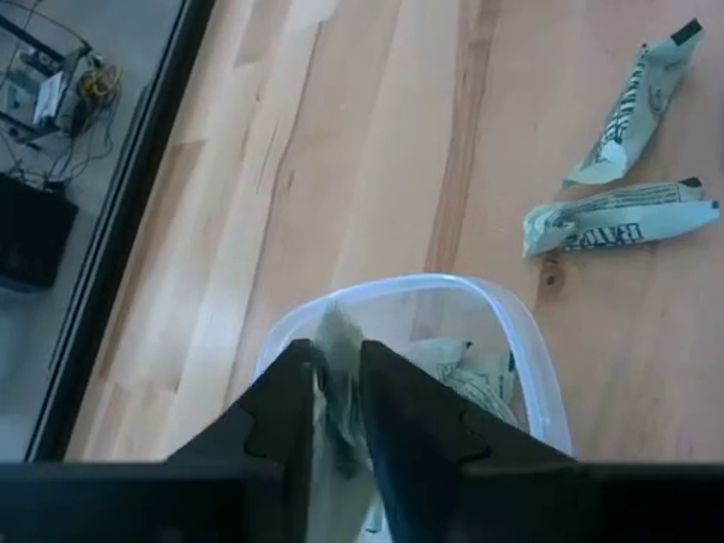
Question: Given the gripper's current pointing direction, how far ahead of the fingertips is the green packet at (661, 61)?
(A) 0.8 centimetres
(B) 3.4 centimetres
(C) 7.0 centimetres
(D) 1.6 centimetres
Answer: (C) 7.0 centimetres

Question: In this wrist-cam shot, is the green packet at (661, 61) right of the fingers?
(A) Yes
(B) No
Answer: (A) Yes

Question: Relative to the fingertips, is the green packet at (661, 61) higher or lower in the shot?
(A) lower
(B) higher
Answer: (B) higher

